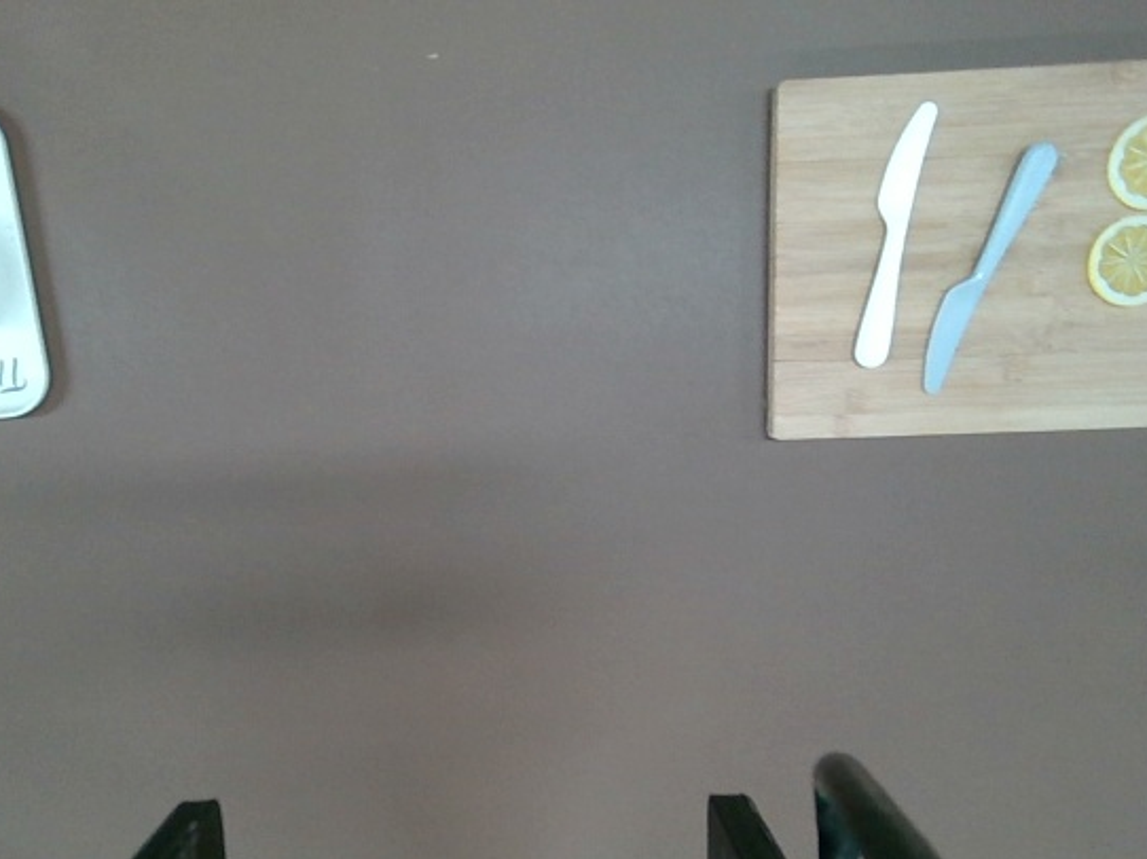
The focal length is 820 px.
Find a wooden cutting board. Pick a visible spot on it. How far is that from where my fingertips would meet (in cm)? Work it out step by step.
Where the fingertips would meet: pixel (465, 809), depth ≈ 16.4 cm
Wooden cutting board: pixel (1052, 358), depth ≈ 56.5 cm
Forward = object depth - fingertip depth = 56.5 - 16.4 = 40.1 cm
Right of the fingertips ≈ 38.2 cm
Down from the fingertips ≈ -16.6 cm
Total distance = √(forward² + right² + down²) = √(40.1² + 38.2² + (-16.6)²) = 57.8 cm
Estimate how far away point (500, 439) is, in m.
0.599
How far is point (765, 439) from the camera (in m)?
0.592
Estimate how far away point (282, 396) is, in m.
0.598
